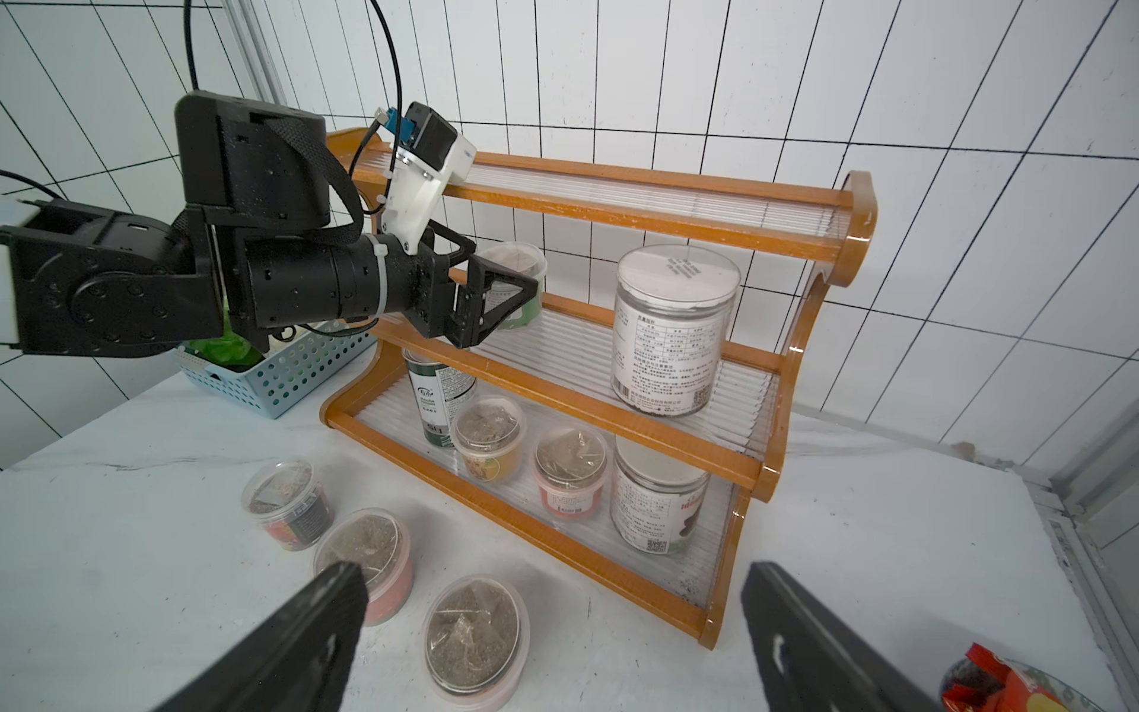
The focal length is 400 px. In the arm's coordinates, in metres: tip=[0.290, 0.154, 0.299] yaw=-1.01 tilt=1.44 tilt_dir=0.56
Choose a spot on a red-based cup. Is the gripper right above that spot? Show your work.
Red-based cup: at (570, 474)
Where the gripper would land: below the image
Gap right in the image ≈ 0.010 m
Gap up in the image ≈ 0.199 m
Image right, in the arm's axes = (cos(yaw), sin(yaw)) = (cos(-1.01), sin(-1.01)) = (0.532, -0.847)
Image up, in the arm's axes = (-sin(yaw), cos(yaw)) = (0.847, 0.532)
Move = gap right × image right + gap up × image up = 0.010 × (0.532, -0.847) + 0.199 × (0.847, 0.532) = (0.174, 0.097) m
New position = tip + move = (0.290, 0.154) + (0.174, 0.097) = (0.464, 0.251) m
Length of the move = √(0.174² + 0.097²) = 0.199 m
Lined up (within 0.02 m)? 0.199 ≥ 0.02, so no
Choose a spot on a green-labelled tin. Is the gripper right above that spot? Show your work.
Green-labelled tin: at (441, 393)
Where the gripper would land: below the image
Gap right in the image ≈ -0.128 m
Gap up in the image ≈ 0.286 m
Image right, in the arm's axes = (cos(yaw), sin(yaw)) = (cos(-1.01), sin(-1.01)) = (0.532, -0.847)
Image up, in the arm's axes = (-sin(yaw), cos(yaw)) = (0.847, 0.532)
Move = gap right × image right + gap up × image up = -0.128 × (0.532, -0.847) + 0.286 × (0.847, 0.532) = (0.174, 0.261) m
New position = tip + move = (0.290, 0.154) + (0.174, 0.261) = (0.464, 0.415) m
Length of the move = √(0.174² + 0.261²) = 0.314 m
Lined up (within 0.02 m)? 0.314 ≥ 0.02, so no
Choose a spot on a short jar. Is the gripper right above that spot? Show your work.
Short jar: at (658, 505)
Where the gripper would land: below the image
Gap right in the image ≈ 0.082 m
Gap up in the image ≈ 0.161 m
Image right, in the arm's axes = (cos(yaw), sin(yaw)) = (cos(-1.01), sin(-1.01)) = (0.532, -0.847)
Image up, in the arm's axes = (-sin(yaw), cos(yaw)) = (0.847, 0.532)
Move = gap right × image right + gap up × image up = 0.082 × (0.532, -0.847) + 0.161 × (0.847, 0.532) = (0.180, 0.016) m
New position = tip + move = (0.290, 0.154) + (0.180, 0.016) = (0.470, 0.170) m
Length of the move = √(0.180² + 0.016²) = 0.181 m
Lined up (within 0.02 m)? 0.181 ≥ 0.02, so no
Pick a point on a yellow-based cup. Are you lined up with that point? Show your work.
Yellow-based cup: at (486, 445)
Where the gripper would land: below the image
Gap right in the image ≈ -0.075 m
Gap up in the image ≈ 0.238 m
Image right, in the arm's axes = (cos(yaw), sin(yaw)) = (cos(-1.01), sin(-1.01)) = (0.532, -0.847)
Image up, in the arm's axes = (-sin(yaw), cos(yaw)) = (0.847, 0.532)
Move = gap right × image right + gap up × image up = -0.075 × (0.532, -0.847) + 0.238 × (0.847, 0.532) = (0.162, 0.190) m
New position = tip + move = (0.290, 0.154) + (0.162, 0.190) = (0.452, 0.344) m
Length of the move = √(0.162² + 0.190²) = 0.250 m
Lined up (within 0.02 m)? 0.250 ≥ 0.02, so no
